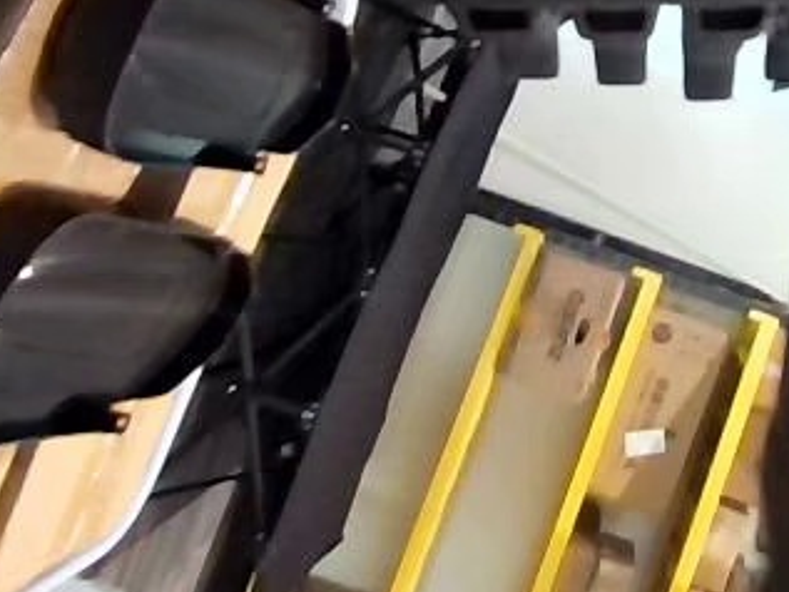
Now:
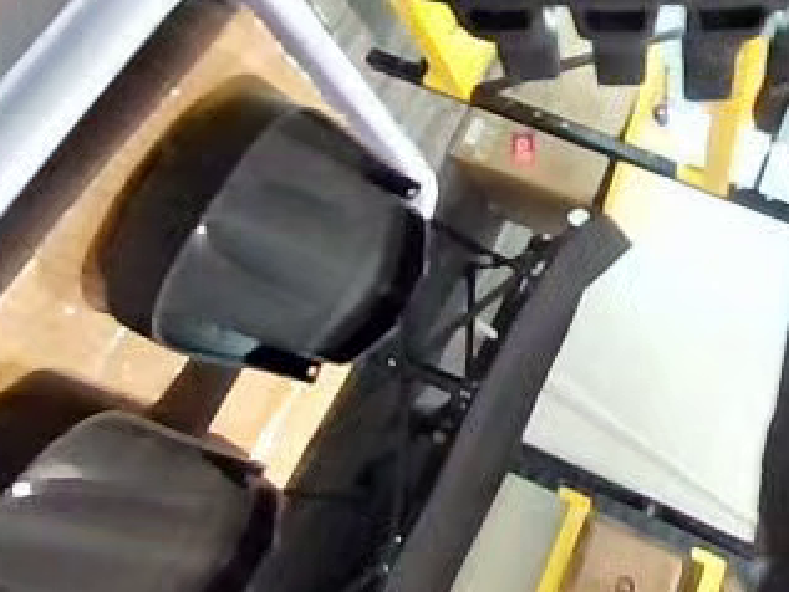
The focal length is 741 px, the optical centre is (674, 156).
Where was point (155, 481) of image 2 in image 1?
[137, 259]
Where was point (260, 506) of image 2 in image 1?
[234, 267]
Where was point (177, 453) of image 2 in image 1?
[152, 237]
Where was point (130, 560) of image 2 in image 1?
[129, 318]
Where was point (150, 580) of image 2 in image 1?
[149, 330]
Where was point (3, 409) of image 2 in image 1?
out of view
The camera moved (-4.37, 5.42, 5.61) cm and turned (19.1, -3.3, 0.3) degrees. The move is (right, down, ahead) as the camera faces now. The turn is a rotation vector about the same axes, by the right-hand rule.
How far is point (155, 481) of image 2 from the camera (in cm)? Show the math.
Match in image 1: (137, 259)
Lens distortion: small
Corrected for the turn = (137, 259) rotated by (-19.1, 3.3, -0.3) degrees = (147, 526)
Disparity in y = 526 - 481 = 45 px
Pixels from centre = 526 - 156 = 370 px
Depth = (focal length * move down - pixels from centre * move ahead) / disparity = (741 * 5.42 - 370 * 5.61) / 45 = (4016.22 - 2075.7) / 45 = 1940.52 / 45 = 43.1 cm
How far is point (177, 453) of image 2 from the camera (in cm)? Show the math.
Match in image 1: (152, 237)
Lens distortion: small
Corrected for the turn = (152, 237) rotated by (-19.1, 3.3, -0.3) degrees = (168, 501)
Disparity in y = 501 - 453 = 48 px
Pixels from centre = 501 - 156 = 345 px
Depth = (focal length * move down - pixels from centre * move ahead) / disparity = (741 * 5.42 - 345 * 5.61) / 48 = (4016.22 - 1935.45) / 48 = 2080.77 / 48 = 43.3 cm
